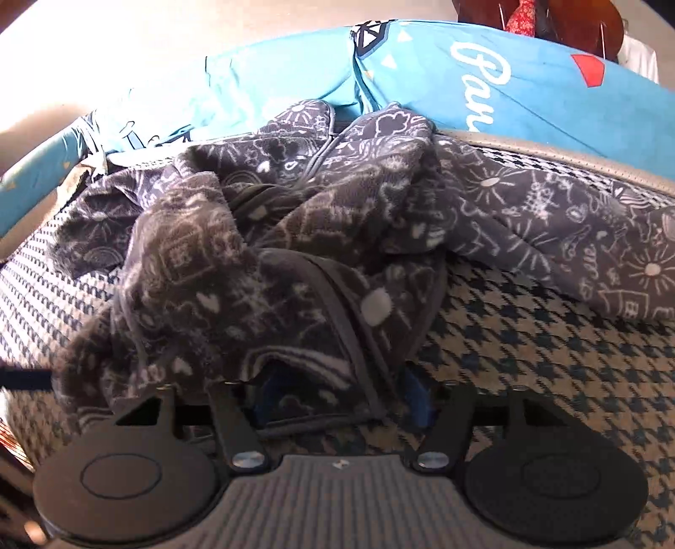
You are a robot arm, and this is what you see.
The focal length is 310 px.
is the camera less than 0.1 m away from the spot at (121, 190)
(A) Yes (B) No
B
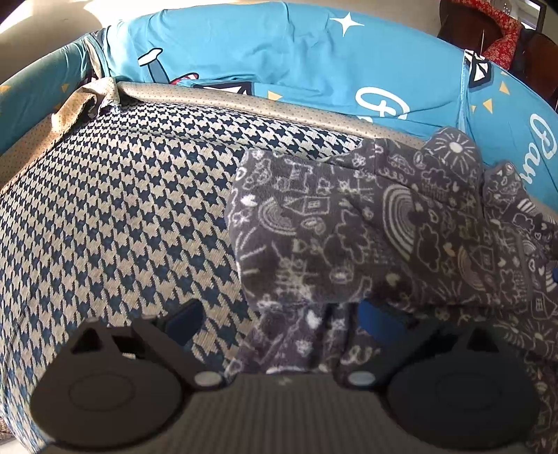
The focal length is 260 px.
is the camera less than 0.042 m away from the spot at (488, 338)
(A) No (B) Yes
A
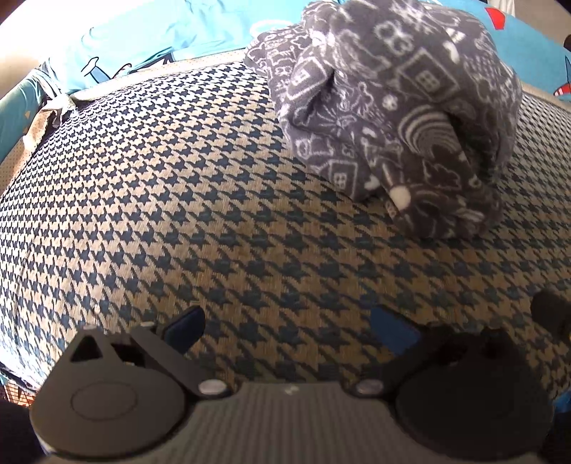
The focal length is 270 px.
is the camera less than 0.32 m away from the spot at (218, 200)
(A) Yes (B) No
A
